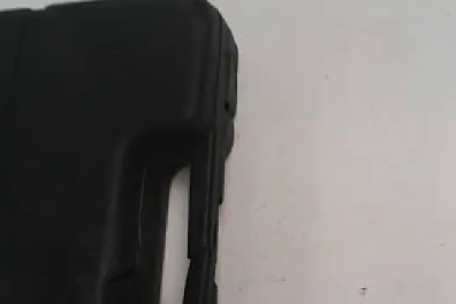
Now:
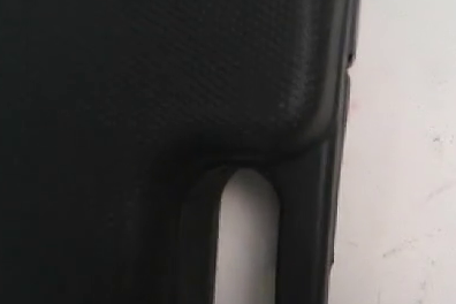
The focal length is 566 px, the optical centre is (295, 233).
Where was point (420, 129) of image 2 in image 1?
[274, 145]
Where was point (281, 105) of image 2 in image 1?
[186, 113]
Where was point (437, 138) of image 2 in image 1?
[282, 149]
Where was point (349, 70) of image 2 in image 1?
[238, 120]
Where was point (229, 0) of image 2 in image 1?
[165, 73]
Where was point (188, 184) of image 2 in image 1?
[145, 154]
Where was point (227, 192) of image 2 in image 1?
[172, 185]
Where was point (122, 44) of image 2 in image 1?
[118, 94]
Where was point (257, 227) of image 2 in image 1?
[190, 202]
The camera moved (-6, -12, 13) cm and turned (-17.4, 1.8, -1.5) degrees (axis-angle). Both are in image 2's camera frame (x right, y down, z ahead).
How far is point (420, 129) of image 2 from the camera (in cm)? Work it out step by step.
Match in image 1: (274, 145)
Lens distortion: small
Without the rotation = (274, 145) rotated by (17.4, -1.8, 1.5) degrees = (258, -47)
Disparity in y = -47 − 129 = -176 px
Pixels from centre = -47 − 233 = -280 px
Depth = (focal length × move down − pixels from centre × move ahead) / disparity = (566 × (-12) − (-280) × 13) / (-176) = (-6792 − (-3640)) / (-176) = -3152 / (-176) = 17.9 cm
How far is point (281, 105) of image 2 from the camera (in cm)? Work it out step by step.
Match in image 1: (186, 113)
Lens distortion: small
Without the rotation = (186, 113) rotated by (17.4, -1.8, 1.5) degrees = (159, -91)
Disparity in y = -91 − 105 = -196 px
Pixels from centre = -91 − 233 = -324 px
Depth = (focal length × move down − pixels from centre × move ahead) / disparity = (566 × (-12) − (-324) × 13) / (-196) = (-6792 − (-4212)) / (-196) = -2580 / (-196) = 13.2 cm
